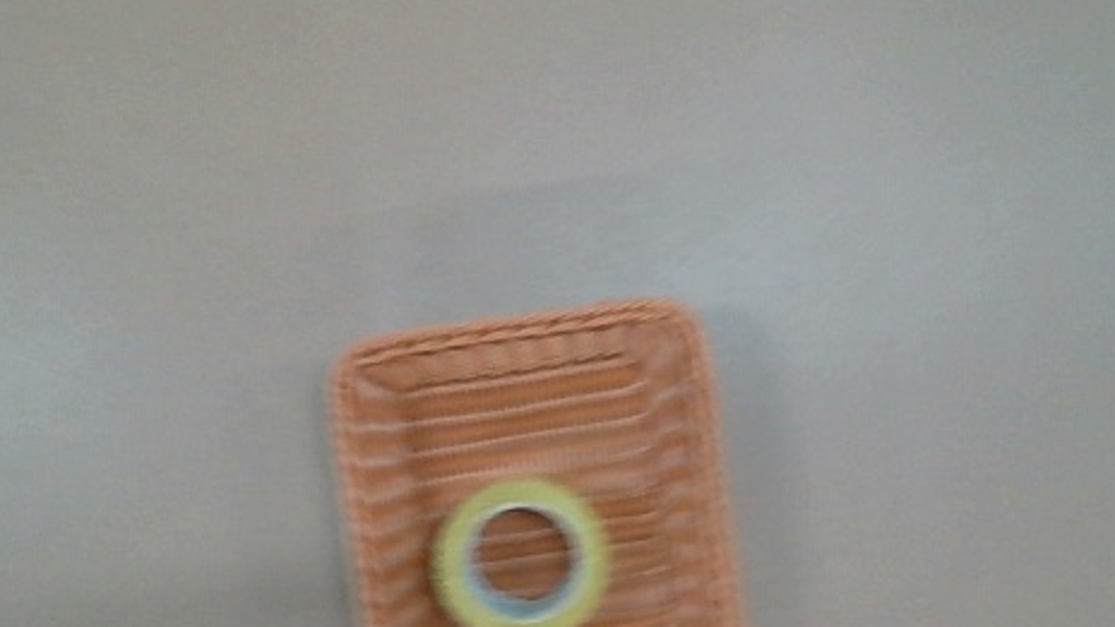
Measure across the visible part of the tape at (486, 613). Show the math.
True size ≈ 11.8 cm
Edges: (433, 562), (609, 562)
Size in pixels = 609 − 433 = 176 px
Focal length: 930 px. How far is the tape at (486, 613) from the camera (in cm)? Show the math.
Distance from the camera = focal length × true size ÷ size in pixels = 930 × 11.8 ÷ 176 = 62.4 cm
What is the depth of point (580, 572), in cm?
62.4
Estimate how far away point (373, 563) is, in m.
0.61
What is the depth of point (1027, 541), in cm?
65.6
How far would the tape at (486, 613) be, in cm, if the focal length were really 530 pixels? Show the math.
Distance from the camera = focal length × true size ÷ size in pixels = 530 × 11.8 ÷ 176 = 35.5 cm
